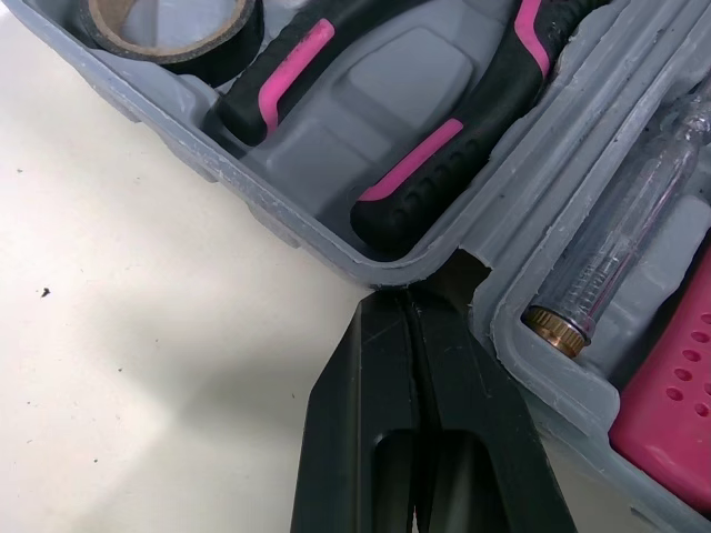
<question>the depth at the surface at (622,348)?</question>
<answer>~9.1 centimeters</answer>
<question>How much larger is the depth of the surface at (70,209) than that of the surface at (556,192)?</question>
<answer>~2.5 centimeters</answer>
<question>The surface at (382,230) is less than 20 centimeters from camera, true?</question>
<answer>yes</answer>
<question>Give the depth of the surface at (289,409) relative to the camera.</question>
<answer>~9.7 centimeters</answer>
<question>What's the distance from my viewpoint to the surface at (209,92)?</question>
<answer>~9.9 centimeters</answer>
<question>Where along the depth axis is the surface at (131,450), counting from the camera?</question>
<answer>~9.3 centimeters</answer>
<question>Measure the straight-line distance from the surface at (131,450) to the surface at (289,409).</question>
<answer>~3.5 centimeters</answer>
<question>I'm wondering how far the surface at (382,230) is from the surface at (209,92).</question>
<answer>~5.1 centimeters</answer>
